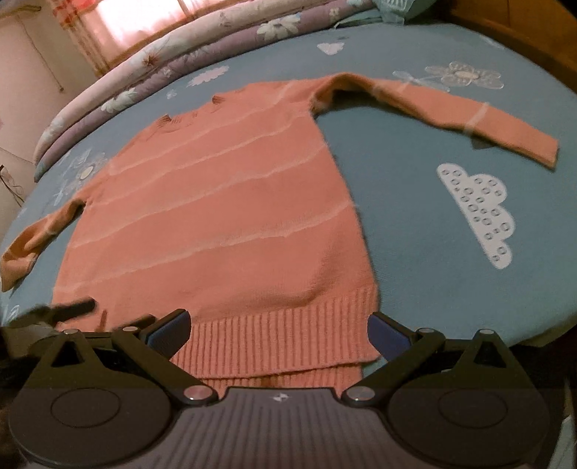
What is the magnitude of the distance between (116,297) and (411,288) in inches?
12.09

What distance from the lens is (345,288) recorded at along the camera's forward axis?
208mm

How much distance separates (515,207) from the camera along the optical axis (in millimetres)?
204

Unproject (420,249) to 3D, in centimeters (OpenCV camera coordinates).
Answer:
(11.2, 1.2, 21.5)

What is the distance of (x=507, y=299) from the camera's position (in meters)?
0.164

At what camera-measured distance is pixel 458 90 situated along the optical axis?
1.147 ft

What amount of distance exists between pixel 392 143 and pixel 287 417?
0.317 meters

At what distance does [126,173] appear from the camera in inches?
18.14

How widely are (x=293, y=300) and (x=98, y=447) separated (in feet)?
0.618

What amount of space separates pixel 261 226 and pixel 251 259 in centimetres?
3.7

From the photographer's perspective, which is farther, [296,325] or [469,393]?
[296,325]

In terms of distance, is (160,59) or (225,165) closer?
(225,165)

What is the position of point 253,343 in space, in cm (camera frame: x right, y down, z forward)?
(-2.6, 8.3, 19.9)

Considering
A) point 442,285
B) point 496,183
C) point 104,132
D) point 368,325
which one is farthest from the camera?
point 104,132

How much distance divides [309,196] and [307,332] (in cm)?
13.4

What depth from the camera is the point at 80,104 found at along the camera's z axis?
0.874 metres

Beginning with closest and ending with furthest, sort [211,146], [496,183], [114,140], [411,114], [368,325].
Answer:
[368,325] < [496,183] < [411,114] < [211,146] < [114,140]

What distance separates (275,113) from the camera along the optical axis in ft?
1.325

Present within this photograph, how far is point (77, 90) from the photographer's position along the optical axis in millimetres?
1808

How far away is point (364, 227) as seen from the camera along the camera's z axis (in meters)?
0.243

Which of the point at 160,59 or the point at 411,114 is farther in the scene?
the point at 160,59

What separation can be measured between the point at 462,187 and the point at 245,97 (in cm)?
42.2

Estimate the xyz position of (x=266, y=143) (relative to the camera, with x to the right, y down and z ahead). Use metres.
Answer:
(-0.029, -0.123, 0.359)
